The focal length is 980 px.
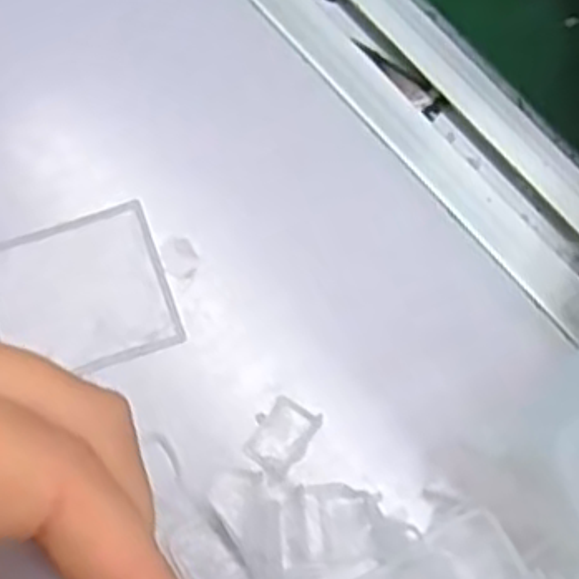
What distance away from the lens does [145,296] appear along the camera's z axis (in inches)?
10.85

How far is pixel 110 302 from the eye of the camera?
273 millimetres

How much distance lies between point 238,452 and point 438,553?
58mm

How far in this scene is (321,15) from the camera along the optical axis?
1.030ft

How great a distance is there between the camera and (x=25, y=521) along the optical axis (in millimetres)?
143

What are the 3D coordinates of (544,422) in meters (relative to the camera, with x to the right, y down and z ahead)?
(0.058, 0.031, 0.232)

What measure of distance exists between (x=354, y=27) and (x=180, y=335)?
117 mm

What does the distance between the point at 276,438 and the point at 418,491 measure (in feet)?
0.132

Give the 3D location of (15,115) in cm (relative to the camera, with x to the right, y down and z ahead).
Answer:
(-13.3, -8.5, 47.0)

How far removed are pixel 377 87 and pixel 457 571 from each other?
0.145m

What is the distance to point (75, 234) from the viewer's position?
0.278 m

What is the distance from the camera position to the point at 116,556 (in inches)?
5.76

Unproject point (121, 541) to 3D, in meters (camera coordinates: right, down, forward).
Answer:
(-0.025, 0.038, 0.147)

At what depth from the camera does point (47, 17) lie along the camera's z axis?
449 mm

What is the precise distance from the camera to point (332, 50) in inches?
12.15

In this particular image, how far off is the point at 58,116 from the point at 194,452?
259 millimetres

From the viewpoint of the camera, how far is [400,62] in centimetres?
31.4
